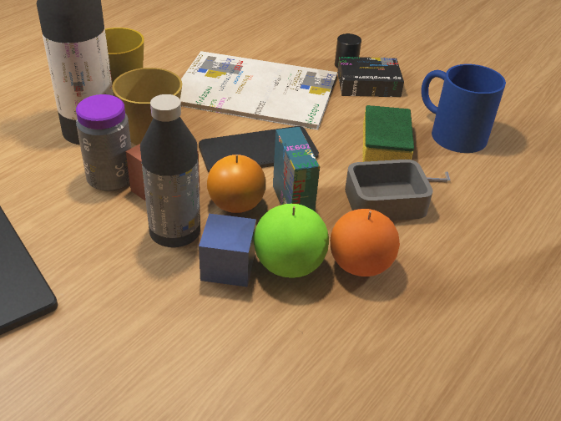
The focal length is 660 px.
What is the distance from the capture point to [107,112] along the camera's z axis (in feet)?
2.471

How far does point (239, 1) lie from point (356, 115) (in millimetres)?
423

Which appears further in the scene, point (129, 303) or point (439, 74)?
point (439, 74)

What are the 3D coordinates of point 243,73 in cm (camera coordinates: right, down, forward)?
(-5.8, -21.3, 102.9)

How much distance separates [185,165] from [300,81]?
39.2cm

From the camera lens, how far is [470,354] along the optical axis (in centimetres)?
65.7

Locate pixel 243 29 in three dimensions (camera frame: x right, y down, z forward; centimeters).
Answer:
(-6.5, -31.6, 116.1)

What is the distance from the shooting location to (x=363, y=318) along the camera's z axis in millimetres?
684

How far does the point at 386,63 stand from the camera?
1.034m

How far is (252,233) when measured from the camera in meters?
0.695

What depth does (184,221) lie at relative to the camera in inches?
28.61

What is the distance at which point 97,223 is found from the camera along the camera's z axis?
30.31 inches

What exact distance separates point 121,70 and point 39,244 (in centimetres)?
28.1

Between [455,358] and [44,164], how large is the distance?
1.814ft

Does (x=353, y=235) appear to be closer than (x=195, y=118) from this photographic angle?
Yes

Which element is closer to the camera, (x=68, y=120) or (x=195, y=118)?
(x=68, y=120)

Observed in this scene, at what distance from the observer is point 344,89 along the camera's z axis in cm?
100.1
